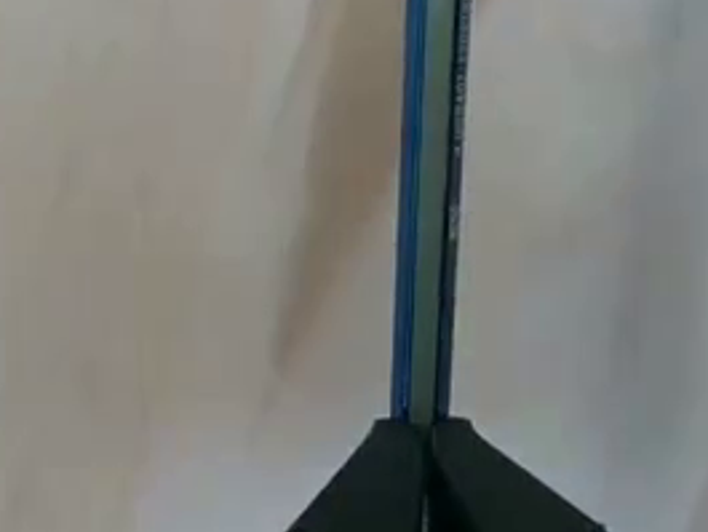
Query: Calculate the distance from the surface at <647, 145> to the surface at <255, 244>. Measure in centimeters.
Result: 6.4 cm
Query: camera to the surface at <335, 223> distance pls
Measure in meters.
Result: 0.140 m
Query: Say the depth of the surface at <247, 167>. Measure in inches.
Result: 5.5 in
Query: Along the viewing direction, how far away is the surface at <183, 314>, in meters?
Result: 0.142 m
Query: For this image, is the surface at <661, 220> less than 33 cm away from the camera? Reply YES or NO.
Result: YES
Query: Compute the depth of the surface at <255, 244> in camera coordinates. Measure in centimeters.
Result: 14.1 cm
